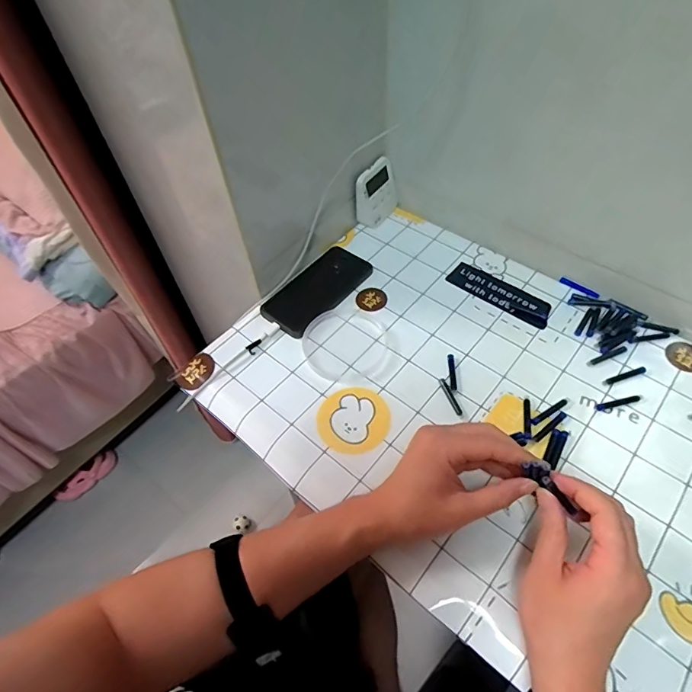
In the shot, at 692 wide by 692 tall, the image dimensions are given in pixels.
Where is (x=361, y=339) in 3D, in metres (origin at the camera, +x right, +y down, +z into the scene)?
(0.019, -0.008, 0.558)

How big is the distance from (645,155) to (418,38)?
28.0 cm

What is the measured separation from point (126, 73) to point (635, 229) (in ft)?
2.213

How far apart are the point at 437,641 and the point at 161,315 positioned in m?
0.956

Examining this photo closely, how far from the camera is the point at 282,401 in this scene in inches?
20.26

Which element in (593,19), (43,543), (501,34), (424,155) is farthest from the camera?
(43,543)

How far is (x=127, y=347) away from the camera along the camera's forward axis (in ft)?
3.399

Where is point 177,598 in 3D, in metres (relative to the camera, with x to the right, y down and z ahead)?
(-0.130, 0.194, 0.351)

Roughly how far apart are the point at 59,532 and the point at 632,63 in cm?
164.7

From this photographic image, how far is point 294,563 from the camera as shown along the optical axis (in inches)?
14.68

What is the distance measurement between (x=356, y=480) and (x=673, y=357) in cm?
38.8

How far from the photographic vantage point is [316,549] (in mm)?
376

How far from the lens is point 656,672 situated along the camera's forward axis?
1.162 ft

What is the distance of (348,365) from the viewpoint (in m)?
0.537

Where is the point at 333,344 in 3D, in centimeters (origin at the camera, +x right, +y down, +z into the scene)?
(-1.5, -0.1, 55.6)

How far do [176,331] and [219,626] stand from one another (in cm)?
86.5

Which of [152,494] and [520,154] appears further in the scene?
[152,494]

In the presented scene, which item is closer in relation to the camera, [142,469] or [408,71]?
[408,71]

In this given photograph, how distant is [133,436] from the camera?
4.548 feet

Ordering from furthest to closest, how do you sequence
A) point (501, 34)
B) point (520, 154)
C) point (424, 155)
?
point (424, 155)
point (520, 154)
point (501, 34)

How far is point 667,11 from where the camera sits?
1.268 ft

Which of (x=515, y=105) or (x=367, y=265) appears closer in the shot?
(x=515, y=105)

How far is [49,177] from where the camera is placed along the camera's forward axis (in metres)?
0.769
